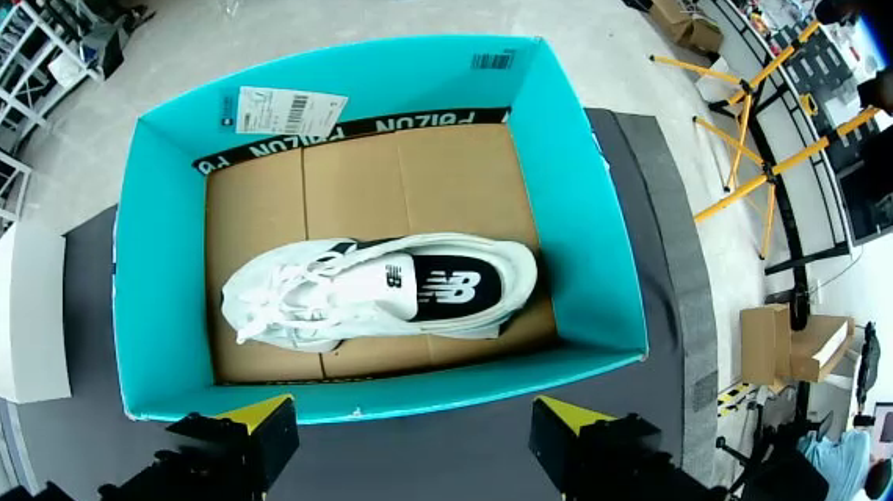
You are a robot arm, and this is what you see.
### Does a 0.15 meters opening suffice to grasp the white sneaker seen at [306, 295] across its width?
Yes

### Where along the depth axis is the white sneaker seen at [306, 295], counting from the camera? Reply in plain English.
Somewhere near 0.257 meters.

